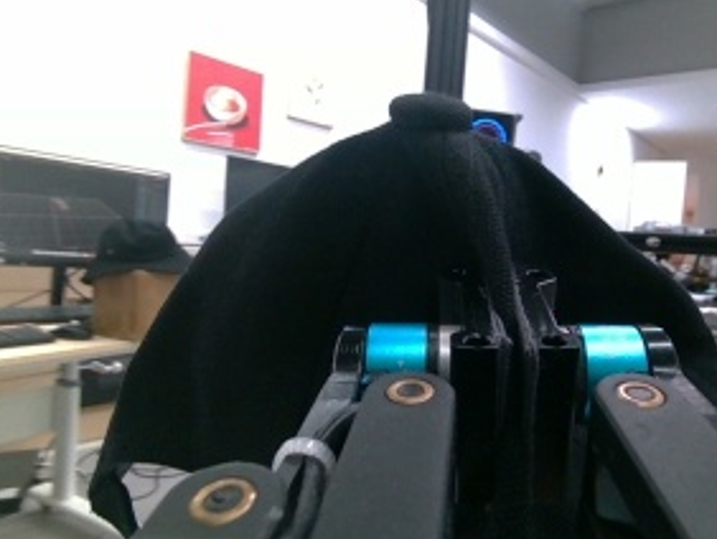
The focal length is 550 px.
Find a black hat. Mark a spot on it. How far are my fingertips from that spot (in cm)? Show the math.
Where the fingertips would meet: pixel (487, 318), depth ≈ 11.4 cm
Black hat: pixel (138, 242), depth ≈ 148.0 cm
Ahead = object depth − fingertip depth = 148.0 − 11.4 = 136.6 cm
Right of the fingertips ≈ -82.3 cm
Down from the fingertips ≈ -11.3 cm
Distance = √(ahead² + right² + down²) = √(136.6² + (-82.3)² + (-11.3)²) = 159.9 cm
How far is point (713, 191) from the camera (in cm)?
578.4
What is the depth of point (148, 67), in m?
2.922
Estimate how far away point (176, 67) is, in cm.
303.3
